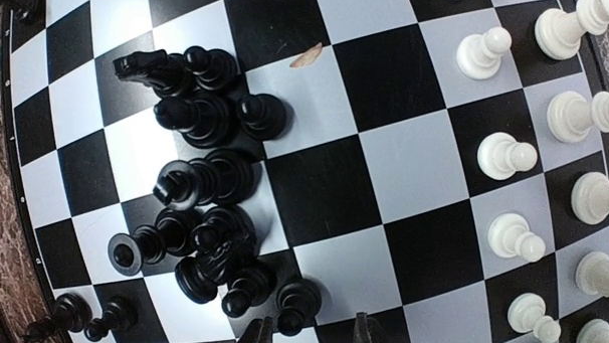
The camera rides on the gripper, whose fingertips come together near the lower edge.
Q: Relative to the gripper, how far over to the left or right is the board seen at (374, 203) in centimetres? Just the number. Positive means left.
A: -2.0
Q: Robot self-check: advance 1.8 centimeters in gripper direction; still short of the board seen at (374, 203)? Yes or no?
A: Yes.
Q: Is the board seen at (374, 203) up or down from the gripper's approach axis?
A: up
